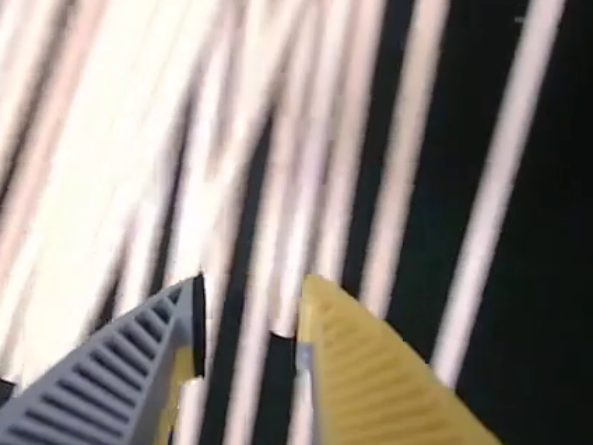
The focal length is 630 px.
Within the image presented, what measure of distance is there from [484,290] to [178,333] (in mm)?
102

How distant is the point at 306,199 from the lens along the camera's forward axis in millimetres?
165

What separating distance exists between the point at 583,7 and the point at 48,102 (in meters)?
0.126

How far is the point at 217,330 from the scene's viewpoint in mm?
184

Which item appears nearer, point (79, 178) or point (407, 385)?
point (407, 385)

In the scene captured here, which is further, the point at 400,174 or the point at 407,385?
the point at 400,174

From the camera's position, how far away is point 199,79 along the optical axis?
0.490ft

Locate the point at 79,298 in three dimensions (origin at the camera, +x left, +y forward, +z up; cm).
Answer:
(6.0, 17.1, -2.1)

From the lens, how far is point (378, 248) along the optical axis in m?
0.172

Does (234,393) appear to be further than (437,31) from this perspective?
Yes

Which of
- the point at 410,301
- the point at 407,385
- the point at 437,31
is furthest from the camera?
the point at 410,301

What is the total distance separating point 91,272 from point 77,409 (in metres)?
0.083

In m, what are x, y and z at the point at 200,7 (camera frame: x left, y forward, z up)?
(0.022, 0.141, 0.048)

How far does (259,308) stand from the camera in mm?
181

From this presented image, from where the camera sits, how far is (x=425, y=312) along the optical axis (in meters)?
0.186

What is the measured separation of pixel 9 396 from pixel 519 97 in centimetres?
16.3

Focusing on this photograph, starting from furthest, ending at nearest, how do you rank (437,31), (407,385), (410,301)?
1. (410,301)
2. (437,31)
3. (407,385)

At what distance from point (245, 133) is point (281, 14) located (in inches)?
1.16

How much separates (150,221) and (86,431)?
84 mm

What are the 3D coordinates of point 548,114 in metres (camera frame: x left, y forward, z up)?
(-0.061, 0.161, 0.026)

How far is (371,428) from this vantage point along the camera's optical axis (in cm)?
9.1

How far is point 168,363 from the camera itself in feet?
0.350

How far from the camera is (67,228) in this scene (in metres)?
0.162
